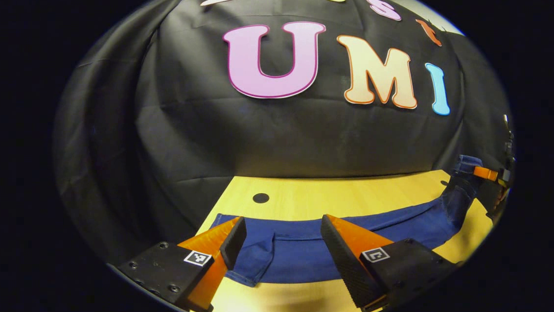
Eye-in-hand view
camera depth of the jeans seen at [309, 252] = 278 mm
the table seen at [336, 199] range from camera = 475 mm
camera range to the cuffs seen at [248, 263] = 253 mm
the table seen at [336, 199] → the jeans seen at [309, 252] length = 249 mm
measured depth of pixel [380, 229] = 310 mm
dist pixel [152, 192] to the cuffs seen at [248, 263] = 629 mm
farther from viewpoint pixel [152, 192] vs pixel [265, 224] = pixel [152, 192]
